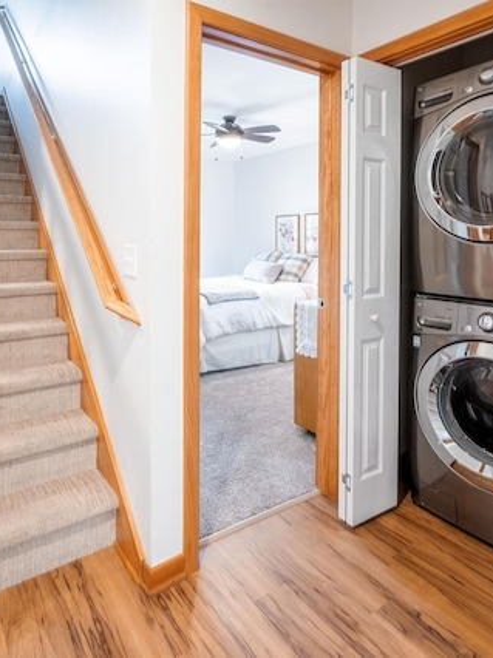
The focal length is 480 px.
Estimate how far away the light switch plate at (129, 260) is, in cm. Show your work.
Edges: (129, 243), (129, 277)
Physical size ≈ 12.1 cm
Size in pixels = 277 − 243 = 34 px
Distance = focal length × physical size / size in pixels = 480 × 12.1 / 34 = 170.8 cm
